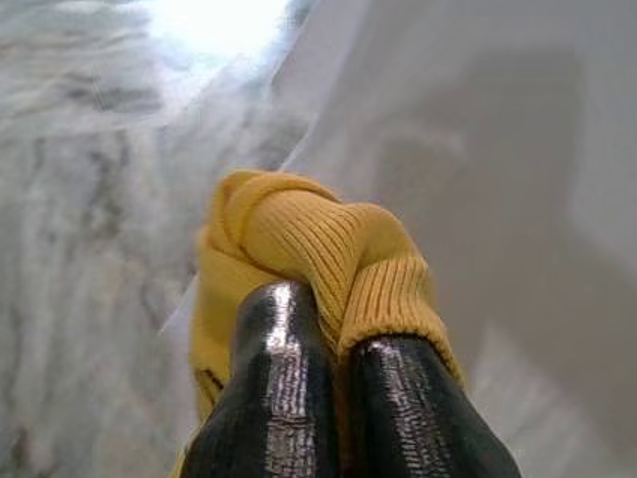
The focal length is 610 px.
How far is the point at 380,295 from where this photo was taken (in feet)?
0.266

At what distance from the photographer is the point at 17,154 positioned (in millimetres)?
1011

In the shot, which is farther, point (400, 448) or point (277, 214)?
point (277, 214)

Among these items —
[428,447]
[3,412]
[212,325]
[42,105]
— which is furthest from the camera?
[42,105]

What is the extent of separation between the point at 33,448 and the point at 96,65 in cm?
74.6

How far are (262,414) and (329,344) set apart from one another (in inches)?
0.75

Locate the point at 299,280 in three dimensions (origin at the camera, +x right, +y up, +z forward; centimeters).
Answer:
(-0.3, -0.6, 9.3)

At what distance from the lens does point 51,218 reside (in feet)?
3.082

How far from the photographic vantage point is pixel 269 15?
133.9 cm

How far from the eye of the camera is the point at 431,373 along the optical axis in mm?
68

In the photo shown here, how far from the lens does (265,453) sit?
5.9 centimetres

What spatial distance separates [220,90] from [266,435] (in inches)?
45.90

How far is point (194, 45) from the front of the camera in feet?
4.087

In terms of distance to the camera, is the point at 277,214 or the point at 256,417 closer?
the point at 256,417

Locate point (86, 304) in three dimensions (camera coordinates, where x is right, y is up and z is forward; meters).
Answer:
(-0.334, -0.095, 0.859)

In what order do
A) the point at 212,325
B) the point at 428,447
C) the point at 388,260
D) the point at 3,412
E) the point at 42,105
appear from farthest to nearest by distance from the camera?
the point at 42,105 > the point at 3,412 > the point at 212,325 > the point at 388,260 > the point at 428,447

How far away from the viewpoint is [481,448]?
2.40 inches

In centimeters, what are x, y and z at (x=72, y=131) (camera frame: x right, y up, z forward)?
(-42.9, 18.7, 106.0)

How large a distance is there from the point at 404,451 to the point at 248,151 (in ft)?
3.433

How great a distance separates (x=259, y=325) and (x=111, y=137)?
106.1cm

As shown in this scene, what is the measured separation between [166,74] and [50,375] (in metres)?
0.638

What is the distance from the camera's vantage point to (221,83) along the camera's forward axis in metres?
1.185

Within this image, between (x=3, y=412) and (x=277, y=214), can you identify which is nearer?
(x=277, y=214)
